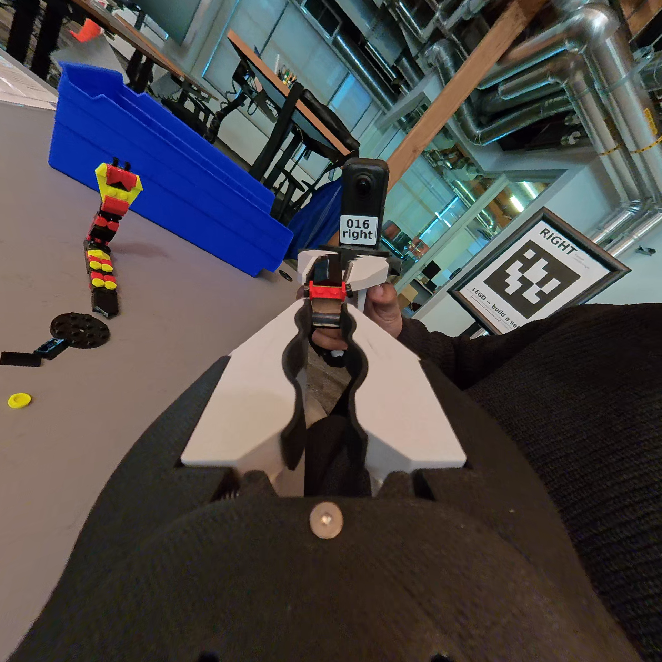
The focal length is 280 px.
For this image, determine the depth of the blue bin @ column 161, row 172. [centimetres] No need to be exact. The estimated depth of the blue bin @ column 161, row 172 from the camera is 34 cm.
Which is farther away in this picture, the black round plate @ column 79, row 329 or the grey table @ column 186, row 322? Of the black round plate @ column 79, row 329 and the grey table @ column 186, row 322, the more distant from the viewpoint is the grey table.
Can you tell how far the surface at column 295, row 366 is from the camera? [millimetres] The camera is separated from the surface at column 295, row 366 by 100 mm.
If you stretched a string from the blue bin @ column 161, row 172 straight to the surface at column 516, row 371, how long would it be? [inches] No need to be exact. Between the blue bin @ column 161, row 172 and the surface at column 516, row 371, the distance is 18 in.
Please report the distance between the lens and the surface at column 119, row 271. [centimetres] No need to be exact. Measured from the camera, the surface at column 119, row 271 is 27 cm away.
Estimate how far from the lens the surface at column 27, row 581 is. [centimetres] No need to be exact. From the viewpoint of this photo, the surface at column 27, row 581 is 11 cm away.
